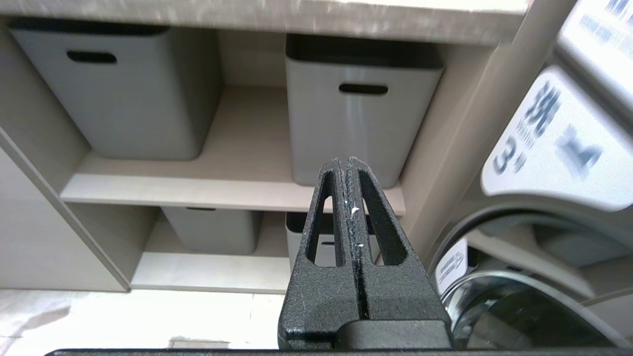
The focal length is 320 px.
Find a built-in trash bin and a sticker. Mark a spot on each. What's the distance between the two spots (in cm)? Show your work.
Built-in trash bin: pixel (361, 80), depth ≈ 49.8 cm
Sticker: pixel (561, 156), depth ≈ 26.9 cm
Offset across the image ≈ 19.0 cm
Depth offset = 49.8 − 26.9 = 22.9 cm
Straight-line distance = √(offset across the image² + depth offset²) = √(19.0² + 22.9²) = 29.8 cm
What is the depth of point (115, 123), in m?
0.645
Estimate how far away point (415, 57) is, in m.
0.528
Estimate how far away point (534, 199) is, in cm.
30.0
